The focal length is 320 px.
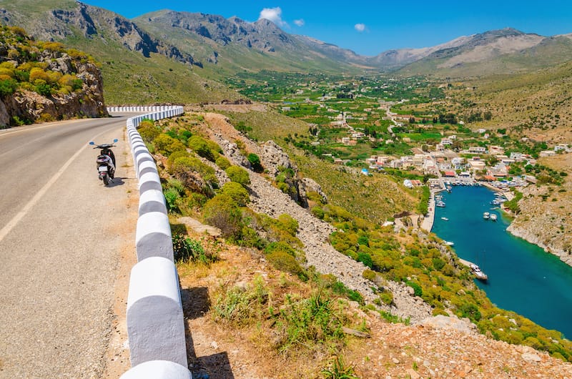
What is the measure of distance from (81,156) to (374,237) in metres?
35.6

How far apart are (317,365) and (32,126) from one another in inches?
1072

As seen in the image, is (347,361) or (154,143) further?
(154,143)

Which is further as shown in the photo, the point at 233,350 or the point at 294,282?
the point at 294,282

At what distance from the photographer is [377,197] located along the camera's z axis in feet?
238

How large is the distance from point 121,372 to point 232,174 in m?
20.9

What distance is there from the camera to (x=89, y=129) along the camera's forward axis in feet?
75.3

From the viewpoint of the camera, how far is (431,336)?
705cm

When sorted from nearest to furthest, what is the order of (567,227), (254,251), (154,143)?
(254,251) < (154,143) < (567,227)

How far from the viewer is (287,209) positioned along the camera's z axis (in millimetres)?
26672

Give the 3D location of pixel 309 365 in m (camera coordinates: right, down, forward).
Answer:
(0.40, 2.93, 5.30)

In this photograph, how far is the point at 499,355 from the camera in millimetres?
6957

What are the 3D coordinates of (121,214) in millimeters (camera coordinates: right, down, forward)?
(-4535, 682, 8820)

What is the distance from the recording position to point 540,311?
55.1 m

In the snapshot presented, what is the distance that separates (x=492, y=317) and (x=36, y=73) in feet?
169

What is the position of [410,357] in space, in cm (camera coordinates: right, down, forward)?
(240, 324, 618)

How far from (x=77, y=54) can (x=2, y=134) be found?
76.9 ft

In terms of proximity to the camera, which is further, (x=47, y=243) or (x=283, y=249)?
(x=283, y=249)

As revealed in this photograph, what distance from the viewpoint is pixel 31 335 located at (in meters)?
4.45

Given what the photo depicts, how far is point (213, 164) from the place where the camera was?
24.9m

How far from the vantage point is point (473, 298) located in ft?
128

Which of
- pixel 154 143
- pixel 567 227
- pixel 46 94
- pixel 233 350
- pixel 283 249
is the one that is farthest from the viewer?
pixel 567 227

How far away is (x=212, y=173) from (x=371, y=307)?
41.5 ft
